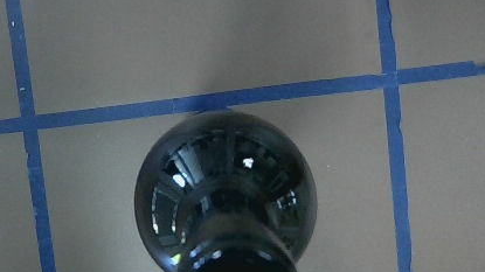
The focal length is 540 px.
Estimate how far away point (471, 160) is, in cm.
35.4
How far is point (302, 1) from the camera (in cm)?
35.0
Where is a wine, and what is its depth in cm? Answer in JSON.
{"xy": [228, 229], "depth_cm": 12.4}
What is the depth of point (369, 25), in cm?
34.9
